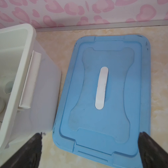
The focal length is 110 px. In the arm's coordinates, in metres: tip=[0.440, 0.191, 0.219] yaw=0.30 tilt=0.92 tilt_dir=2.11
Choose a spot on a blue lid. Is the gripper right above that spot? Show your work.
Blue lid: pixel (103, 96)
Going straight down, the gripper lands at: (112, 131)
Gap right in the image: about -0.016 m
Gap up in the image: about 0.081 m
Image right, in the arm's axes = (cos(yaw), sin(yaw)) = (cos(0.30), sin(0.30)) = (0.955, 0.296)
Image up, in the arm's axes = (-sin(yaw), cos(yaw)) = (-0.296, 0.955)
Move = gap right * image right + gap up * image up = -0.016 * (0.955, 0.296) + 0.081 * (-0.296, 0.955) = (-0.039, 0.073) m
Target = tip + move = (0.440, 0.191) + (-0.039, 0.073) = (0.401, 0.264) m
Length of the move = sqrt((-0.039)^2 + 0.073^2) = 0.083 m
Lined up (within 0.02 m)? 0.083 >= 0.02, so no
